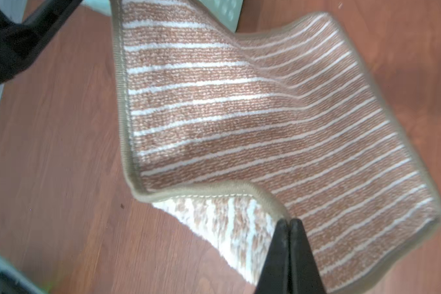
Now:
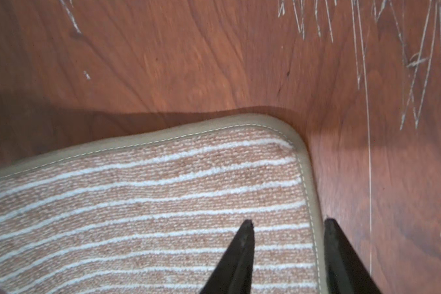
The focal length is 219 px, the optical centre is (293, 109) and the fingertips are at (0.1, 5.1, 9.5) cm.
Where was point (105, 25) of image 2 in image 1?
out of view
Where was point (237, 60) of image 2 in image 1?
out of view
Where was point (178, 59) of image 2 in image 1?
[404, 14]
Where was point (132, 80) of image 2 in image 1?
[367, 16]
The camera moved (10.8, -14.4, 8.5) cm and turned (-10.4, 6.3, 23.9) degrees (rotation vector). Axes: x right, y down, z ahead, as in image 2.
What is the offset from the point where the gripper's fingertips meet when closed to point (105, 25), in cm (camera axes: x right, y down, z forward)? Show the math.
Same point in image 1: out of view, so can't triangulate
Estimated depth ~ 14.1 cm
Right of the camera ~ -12.1 cm
Down from the camera ~ -5.1 cm
Offset = (right, down, depth) - fingertips = (-12.1, -5.1, 14.1) - (0.1, 5.1, 9.5) = (-12.2, -10.2, 4.6) cm
Between the fingers? no
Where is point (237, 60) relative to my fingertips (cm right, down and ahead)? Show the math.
Same point in image 1: out of view, so can't triangulate
Estimated depth ~ 13.0 cm
Right of the camera ~ -3.3 cm
Down from the camera ~ -2.7 cm
Offset = (right, down, depth) - fingertips = (-3.3, -2.7, 13.0) - (0.1, 5.1, 9.5) = (-3.4, -7.8, 3.5) cm
Between the fingers? no
